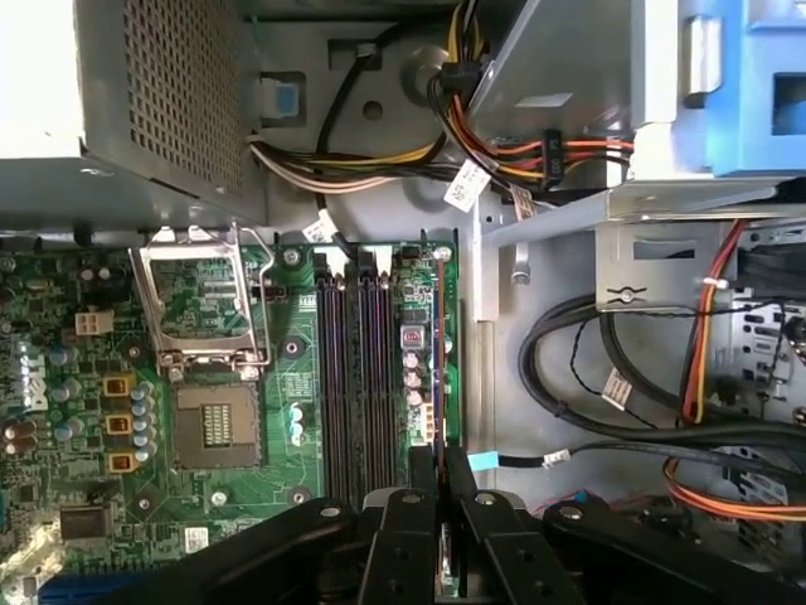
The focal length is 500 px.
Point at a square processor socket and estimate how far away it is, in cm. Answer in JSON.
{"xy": [217, 422], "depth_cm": 23.9}
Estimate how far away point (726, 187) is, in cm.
10.2
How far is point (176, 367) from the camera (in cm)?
23.4
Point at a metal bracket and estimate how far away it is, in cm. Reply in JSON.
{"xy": [239, 352], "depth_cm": 23.2}
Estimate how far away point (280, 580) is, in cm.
9.2
